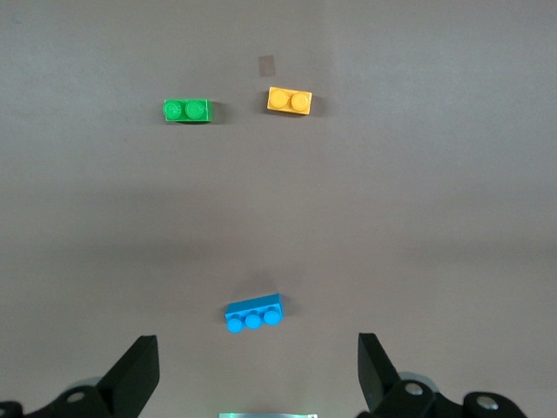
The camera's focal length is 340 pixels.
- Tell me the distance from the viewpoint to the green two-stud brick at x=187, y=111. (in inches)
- about 18.8 in
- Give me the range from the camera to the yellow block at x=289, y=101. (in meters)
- about 0.491 m
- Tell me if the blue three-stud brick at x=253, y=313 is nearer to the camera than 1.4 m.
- yes
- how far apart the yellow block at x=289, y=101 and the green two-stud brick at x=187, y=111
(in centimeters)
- about 14.7 cm
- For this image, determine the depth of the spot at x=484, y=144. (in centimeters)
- about 54.3 cm
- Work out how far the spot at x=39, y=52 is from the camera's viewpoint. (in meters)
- about 0.506 m
